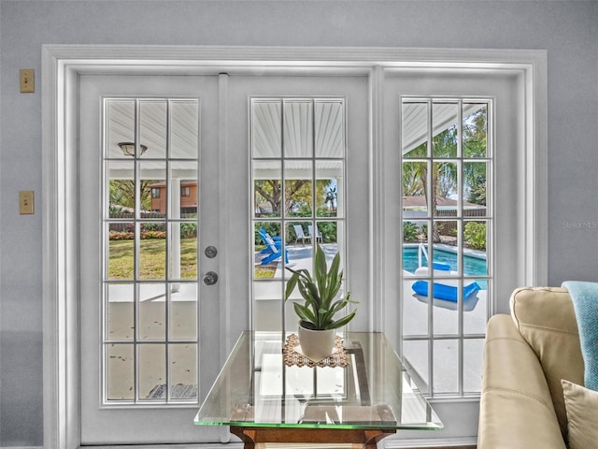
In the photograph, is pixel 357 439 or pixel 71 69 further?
pixel 71 69

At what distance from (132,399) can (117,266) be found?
714 millimetres

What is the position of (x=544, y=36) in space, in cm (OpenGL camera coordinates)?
(125, 96, -181)

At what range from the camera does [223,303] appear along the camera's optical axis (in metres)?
1.87

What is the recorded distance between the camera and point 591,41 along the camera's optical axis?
5.97 feet

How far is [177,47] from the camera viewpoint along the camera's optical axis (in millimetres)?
1744

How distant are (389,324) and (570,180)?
1.19 metres

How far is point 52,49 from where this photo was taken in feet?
5.68

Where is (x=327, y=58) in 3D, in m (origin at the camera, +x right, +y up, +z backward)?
(0.14, 0.82, -1.76)

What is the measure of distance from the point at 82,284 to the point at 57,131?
0.78 m

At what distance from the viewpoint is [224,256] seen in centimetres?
186

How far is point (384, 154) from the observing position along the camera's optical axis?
1.87 metres

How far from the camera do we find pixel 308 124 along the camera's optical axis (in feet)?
6.24

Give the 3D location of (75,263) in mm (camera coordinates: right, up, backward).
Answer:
(-1172, -203, -1862)

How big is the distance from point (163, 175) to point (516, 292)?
1.72m

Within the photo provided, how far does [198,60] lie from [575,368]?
1992mm

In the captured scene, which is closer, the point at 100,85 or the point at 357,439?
the point at 357,439

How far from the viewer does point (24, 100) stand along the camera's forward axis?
1743mm

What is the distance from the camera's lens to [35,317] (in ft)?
5.76

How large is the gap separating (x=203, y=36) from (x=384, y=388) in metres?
1.77
